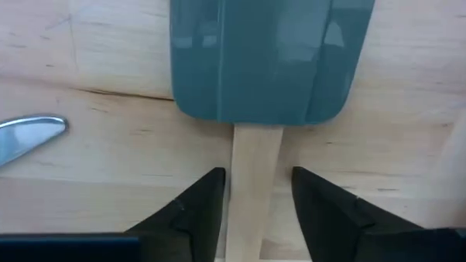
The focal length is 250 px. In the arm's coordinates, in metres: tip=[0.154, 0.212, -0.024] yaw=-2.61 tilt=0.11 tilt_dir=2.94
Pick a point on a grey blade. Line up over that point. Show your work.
Grey blade: pixel (24, 132)
Going straight down, the gripper lands at: (262, 180)
Gap right in the image ≈ -0.090 m
Gap up in the image ≈ 0.024 m
Image right, in the arm's axes = (cos(yaw), sin(yaw)) = (cos(-2.61), sin(-2.61)) = (-0.862, -0.507)
Image up, in the arm's axes = (-sin(yaw), cos(yaw)) = (0.507, -0.862)
Move = gap right × image right + gap up × image up = -0.090 × (-0.862, -0.507) + 0.024 × (0.507, -0.862) = (0.090, 0.025) m
Target = tip + move = (0.154, 0.212) + (0.090, 0.025) = (0.244, 0.237) m
Distance to move = √(0.090² + 0.025²) = 0.093 m
Already lined up (within 0.02 m)? 0.093 ≥ 0.02, so no
